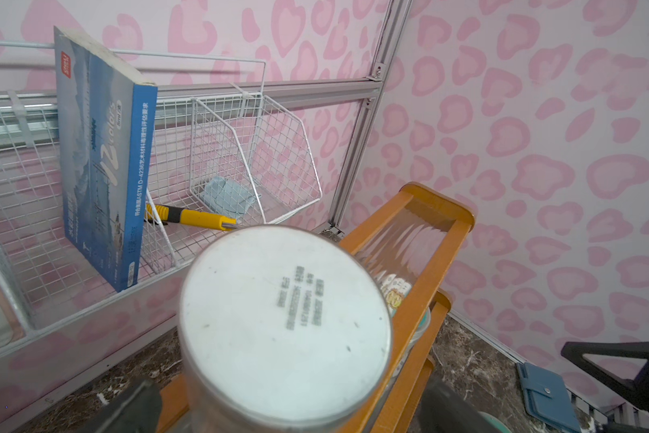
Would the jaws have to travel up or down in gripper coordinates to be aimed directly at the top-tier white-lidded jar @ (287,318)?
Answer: up
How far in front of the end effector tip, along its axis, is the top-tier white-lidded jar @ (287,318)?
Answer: 1.1 centimeters
